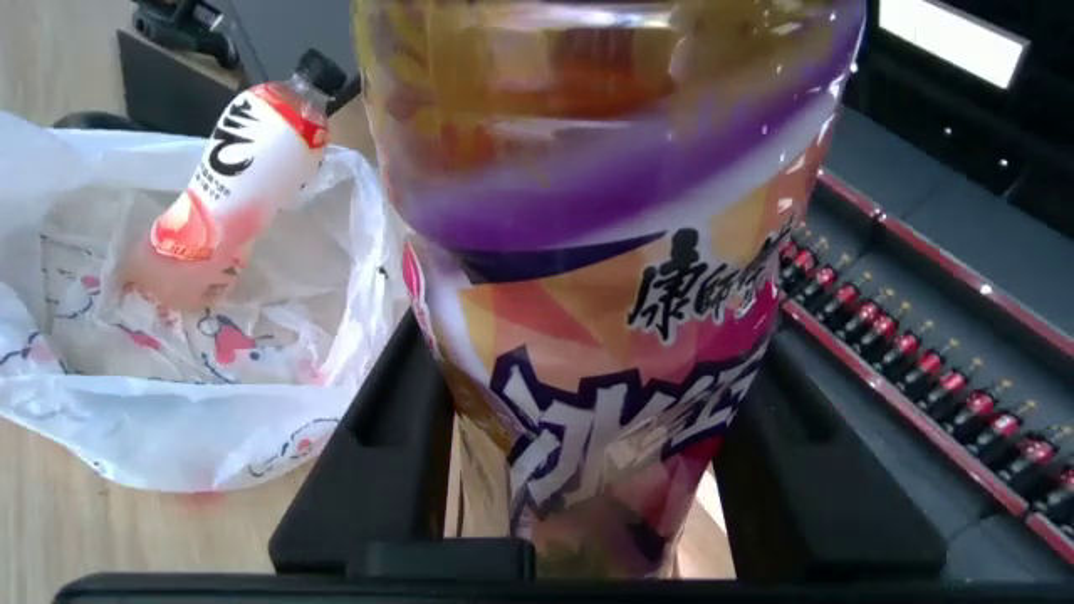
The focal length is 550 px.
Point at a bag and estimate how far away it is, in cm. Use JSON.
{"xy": [195, 400], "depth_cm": 30.7}
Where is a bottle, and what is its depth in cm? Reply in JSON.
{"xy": [262, 156], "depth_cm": 35.1}
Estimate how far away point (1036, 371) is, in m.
1.442
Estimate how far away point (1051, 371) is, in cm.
142.5
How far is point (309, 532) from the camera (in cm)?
6.9
